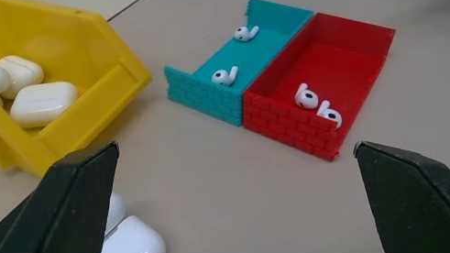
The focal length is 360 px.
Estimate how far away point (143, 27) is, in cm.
39.0
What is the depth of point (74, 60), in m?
0.299
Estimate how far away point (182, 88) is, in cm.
28.5
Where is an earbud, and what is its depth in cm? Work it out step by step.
Pixel: (305, 97)
Opposite edges: (298, 90), (315, 107)
Span in pixels = sqrt((315 - 298)^2 + (107 - 90)^2) = 24 px
Actual span: about 1.9 cm
Distance = focal length * actual span / span in pixels = 360 * 1.9 / 24 = 28.5 cm
